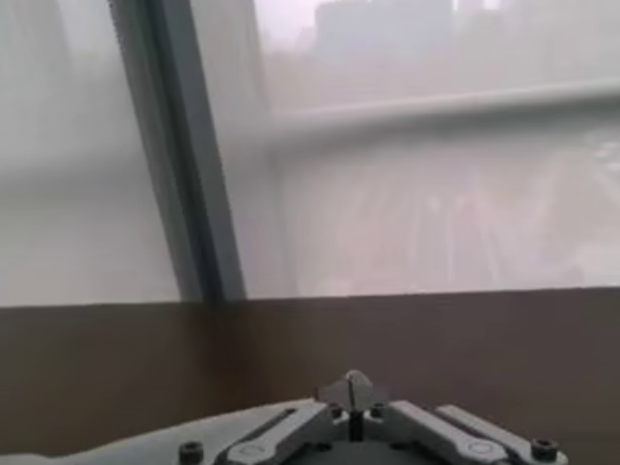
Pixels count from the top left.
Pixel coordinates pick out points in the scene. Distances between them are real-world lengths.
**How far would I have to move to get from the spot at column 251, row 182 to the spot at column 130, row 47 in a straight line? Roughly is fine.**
24 centimetres.

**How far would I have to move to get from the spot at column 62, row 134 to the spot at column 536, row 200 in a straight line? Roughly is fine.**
69 centimetres.

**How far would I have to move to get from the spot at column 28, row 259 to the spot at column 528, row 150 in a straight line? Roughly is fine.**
79 centimetres.

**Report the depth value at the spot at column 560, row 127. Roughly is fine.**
69 centimetres.

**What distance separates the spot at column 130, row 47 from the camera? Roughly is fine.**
76 centimetres.

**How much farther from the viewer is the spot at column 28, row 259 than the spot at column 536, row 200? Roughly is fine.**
18 centimetres.

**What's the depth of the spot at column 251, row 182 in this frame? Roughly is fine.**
80 centimetres.

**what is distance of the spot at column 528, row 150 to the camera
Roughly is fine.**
70 centimetres.

